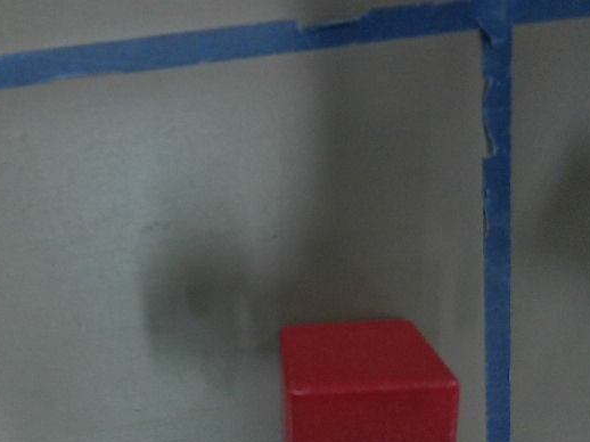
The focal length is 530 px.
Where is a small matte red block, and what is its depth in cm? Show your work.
Pixel: (373, 395)
Edges: (288, 430), (456, 422)
Size in the image = √((456 - 288)² + (430 - 422)²) = 168 px
Real size ≈ 4.8 cm
Distance = focal length · real size / size in the image = 530 · 4.8 / 168 = 15.1 cm
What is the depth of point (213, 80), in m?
0.169
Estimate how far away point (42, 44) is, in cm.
16.4
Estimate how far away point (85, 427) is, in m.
0.200
